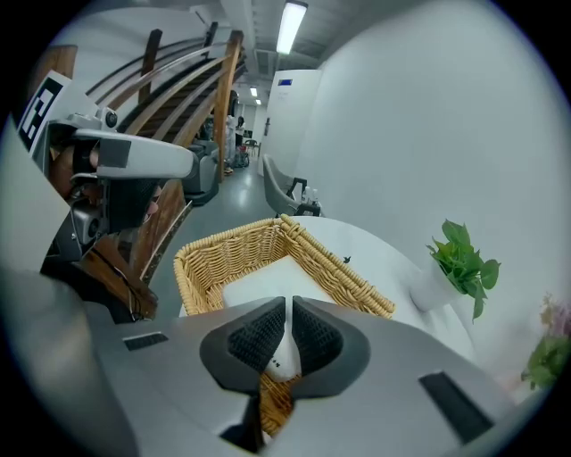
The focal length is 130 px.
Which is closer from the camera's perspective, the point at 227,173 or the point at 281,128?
the point at 281,128

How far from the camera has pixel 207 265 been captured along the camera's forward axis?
14.3cm

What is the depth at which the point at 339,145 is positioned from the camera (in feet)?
3.126

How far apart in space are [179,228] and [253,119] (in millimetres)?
4651

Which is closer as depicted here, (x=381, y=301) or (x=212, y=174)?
(x=381, y=301)

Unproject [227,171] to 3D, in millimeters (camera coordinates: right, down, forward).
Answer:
(-1200, -1177, 2445)

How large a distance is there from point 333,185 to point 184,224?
1.581 m

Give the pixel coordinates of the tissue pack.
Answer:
(272,281)

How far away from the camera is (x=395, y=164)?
19.34 inches

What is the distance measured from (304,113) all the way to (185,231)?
2317 millimetres

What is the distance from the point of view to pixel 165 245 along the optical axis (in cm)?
99.7

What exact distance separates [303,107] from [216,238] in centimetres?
247.3

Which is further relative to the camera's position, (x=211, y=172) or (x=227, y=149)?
(x=227, y=149)

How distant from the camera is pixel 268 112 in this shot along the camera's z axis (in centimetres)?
206.7

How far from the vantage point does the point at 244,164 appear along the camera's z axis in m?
3.231

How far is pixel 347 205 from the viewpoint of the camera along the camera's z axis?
2.772ft

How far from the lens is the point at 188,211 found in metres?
1.430

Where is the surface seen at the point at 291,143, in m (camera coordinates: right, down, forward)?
(0.058, -1.496, 2.072)
